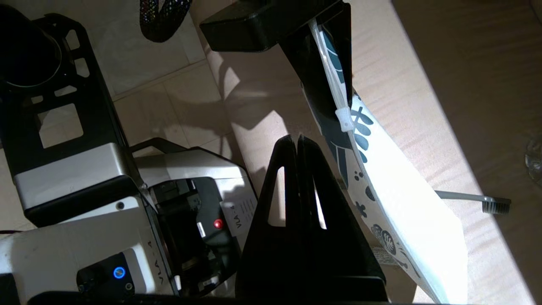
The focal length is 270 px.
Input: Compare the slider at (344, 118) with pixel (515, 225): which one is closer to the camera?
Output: The slider at (344, 118).
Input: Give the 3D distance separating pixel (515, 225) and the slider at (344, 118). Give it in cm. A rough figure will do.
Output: 26 centimetres.
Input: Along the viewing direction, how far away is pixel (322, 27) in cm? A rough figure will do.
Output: 14 centimetres.
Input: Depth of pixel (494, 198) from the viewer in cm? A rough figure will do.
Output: 27 centimetres.
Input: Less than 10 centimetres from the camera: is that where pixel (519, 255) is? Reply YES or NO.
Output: NO.
